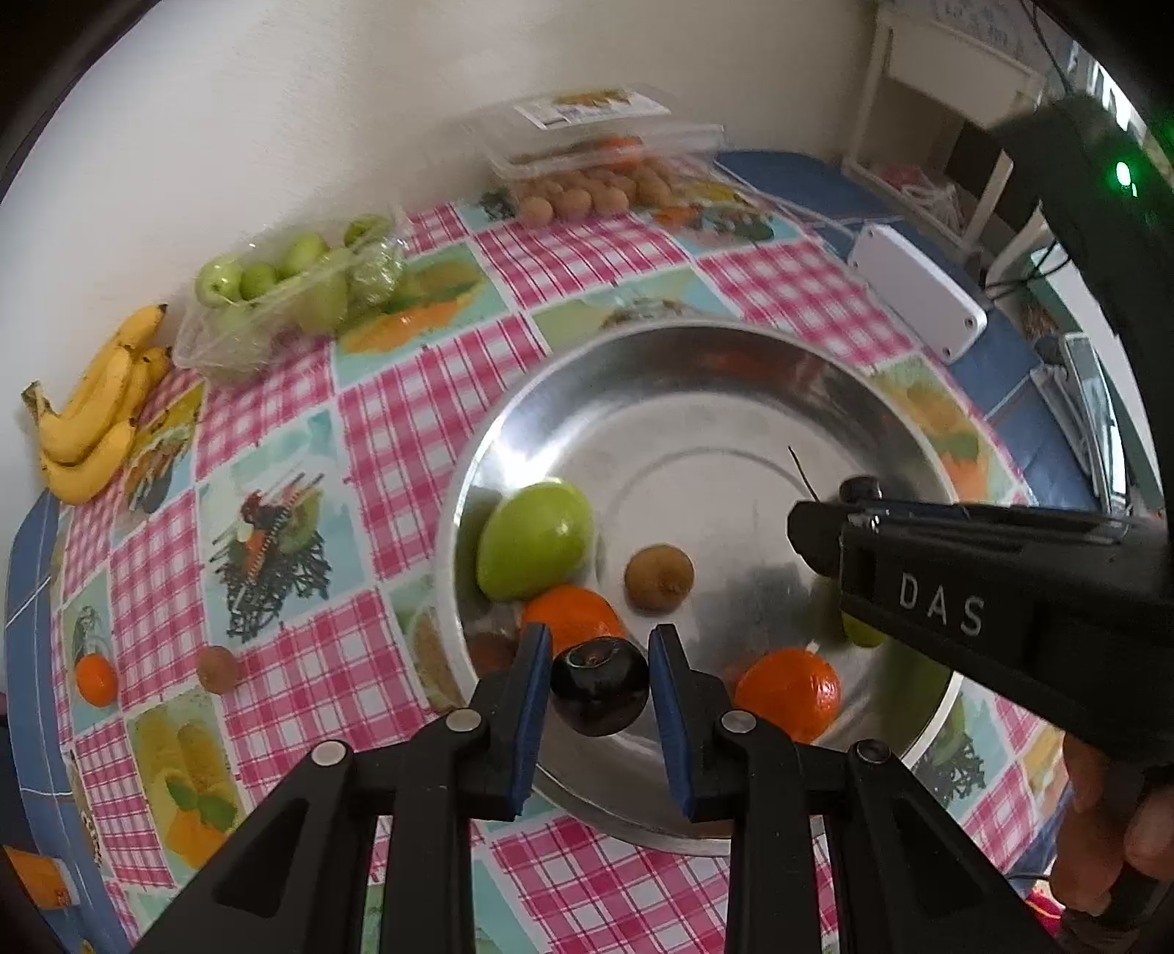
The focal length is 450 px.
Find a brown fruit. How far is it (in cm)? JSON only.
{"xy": [658, 577], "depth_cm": 17.1}
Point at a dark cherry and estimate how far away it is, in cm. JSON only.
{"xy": [596, 677], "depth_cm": 11.4}
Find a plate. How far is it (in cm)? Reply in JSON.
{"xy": [679, 425], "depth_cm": 22.2}
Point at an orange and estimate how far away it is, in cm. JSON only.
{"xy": [792, 687], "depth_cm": 14.1}
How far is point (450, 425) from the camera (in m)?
0.227
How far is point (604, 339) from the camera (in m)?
0.205
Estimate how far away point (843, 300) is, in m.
0.267
